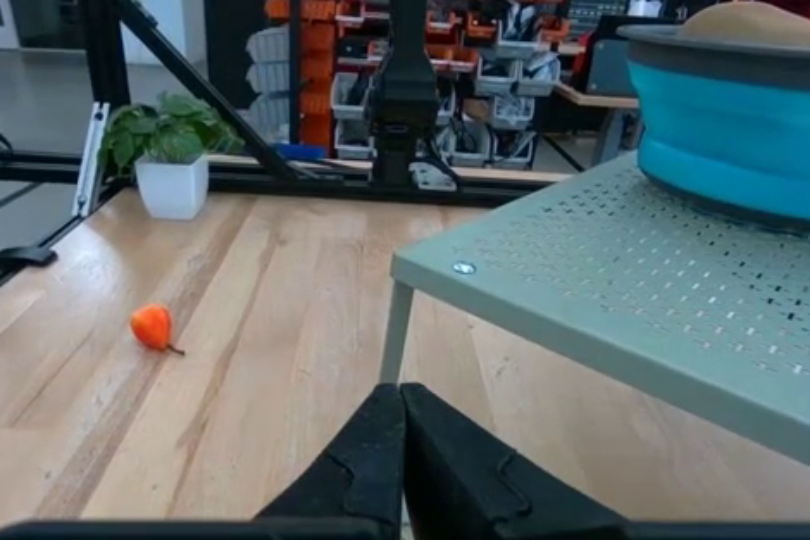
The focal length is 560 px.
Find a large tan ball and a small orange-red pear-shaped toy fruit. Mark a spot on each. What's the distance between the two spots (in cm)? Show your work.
Large tan ball: pixel (778, 31), depth ≈ 23.5 cm
Small orange-red pear-shaped toy fruit: pixel (150, 321), depth ≈ 42.0 cm
Gap across the image ≈ 35.4 cm
Depth gap = 42.0 − 23.5 = 18.5 cm
Straight-line distance = √(gap across the image² + depth gap²) = √(35.4² + 18.5²) = 39.9 cm
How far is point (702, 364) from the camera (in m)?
0.169
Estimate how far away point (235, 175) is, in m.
0.746
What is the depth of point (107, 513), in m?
0.295
